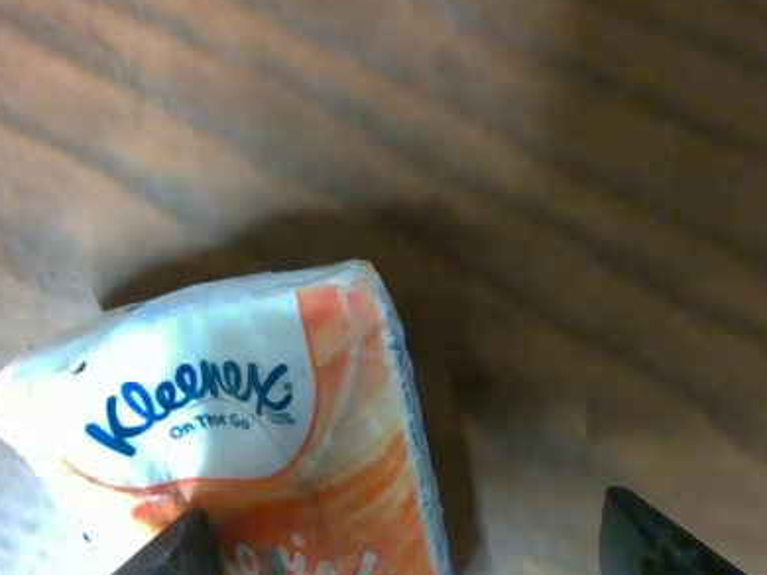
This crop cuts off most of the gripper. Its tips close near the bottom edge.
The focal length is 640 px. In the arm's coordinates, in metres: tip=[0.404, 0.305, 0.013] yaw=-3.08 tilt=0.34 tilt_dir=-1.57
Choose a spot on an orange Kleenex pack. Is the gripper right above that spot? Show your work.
Orange Kleenex pack: pixel (242, 426)
Where the gripper would land: (390, 558)
Offset right in the image ≈ -0.020 m
Offset up in the image ≈ 0.021 m
Image right, in the arm's axes = (cos(yaw), sin(yaw)) = (cos(-3.08), sin(-3.08)) = (-0.998, -0.062)
Image up, in the arm's axes = (-sin(yaw), cos(yaw)) = (0.062, -0.998)
Move = offset right * image right + offset up * image up = -0.020 * (-0.998, -0.062) + 0.021 * (0.062, -0.998) = (0.021, -0.020) m
Target = tip + move = (0.404, 0.305) + (0.021, -0.020) = (0.425, 0.285) m
Distance to move = sqrt(0.021^2 + (-0.020)^2) = 0.029 m
Lined up (within 0.02 m)? 0.029 >= 0.02, so no
